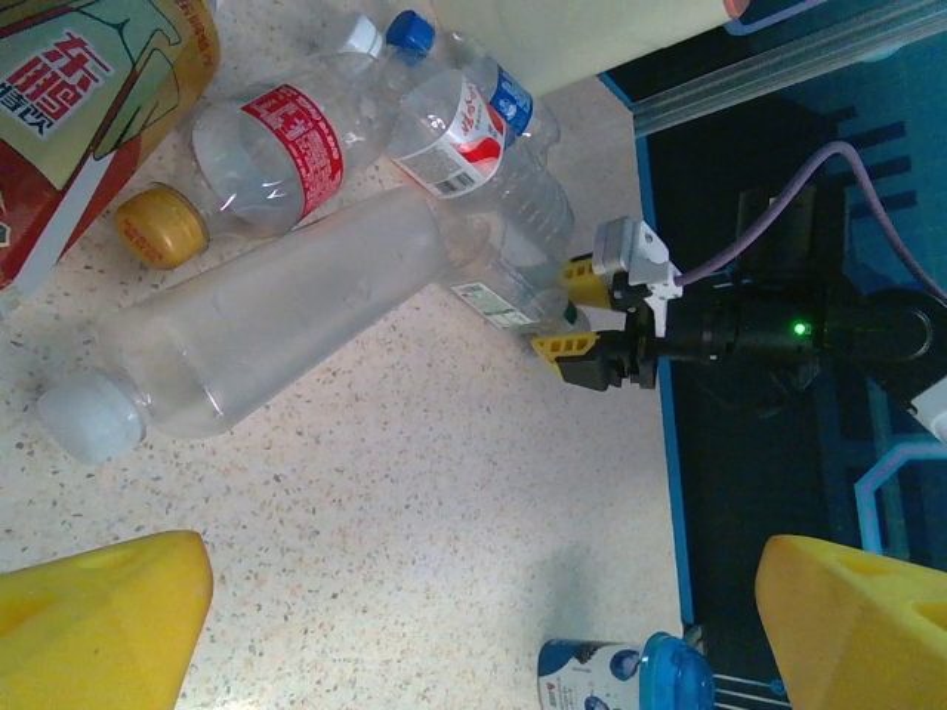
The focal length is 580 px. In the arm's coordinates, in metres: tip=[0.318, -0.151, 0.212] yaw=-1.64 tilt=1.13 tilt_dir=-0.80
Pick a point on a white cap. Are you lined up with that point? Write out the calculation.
White cap: pixel (93, 420)
Where the gripper would land if it went straight down: (36, 528)
Gap right in the image ~ -0.001 m
Gap up in the image ~ 0.037 m
Image right, in the arm's axes = (cos(yaw), sin(yaw)) = (cos(-1.64), sin(-1.64)) = (-0.069, -0.998)
Image up, in the arm's axes = (-sin(yaw), cos(yaw)) = (0.998, -0.069)
Move = gap right * image right + gap up * image up = -0.001 * (-0.069, -0.998) + 0.037 * (0.998, -0.069) = (0.037, -0.002) m
New position = tip + move = (0.318, -0.151) + (0.037, -0.002) = (0.355, -0.153) m
Distance to move = sqrt(0.037**2 + (-0.002)**2) = 0.037 m
Lined up (within 0.02 m)? 0.037 >= 0.02, so no
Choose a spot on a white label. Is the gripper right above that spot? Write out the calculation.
White label: pixel (478, 296)
Where the gripper would land if it went straight down: (36, 528)
Gap right in the image ~ 0.231 m
Gap up in the image ~ 0.154 m
Image right, in the arm's axes = (cos(yaw), sin(yaw)) = (cos(-1.64), sin(-1.64)) = (-0.069, -0.998)
Image up, in the arm's axes = (-sin(yaw), cos(yaw)) = (0.998, -0.069)
Move = gap right * image right + gap up * image up = 0.231 * (-0.069, -0.998) + 0.154 * (0.998, -0.069) = (0.138, -0.241) m
New position = tip + move = (0.318, -0.151) + (0.138, -0.241) = (0.456, -0.392) m
Distance to move = sqrt(0.138**2 + (-0.241)**2) = 0.278 m
Lined up (within 0.02 m)? 0.278 >= 0.02, so no
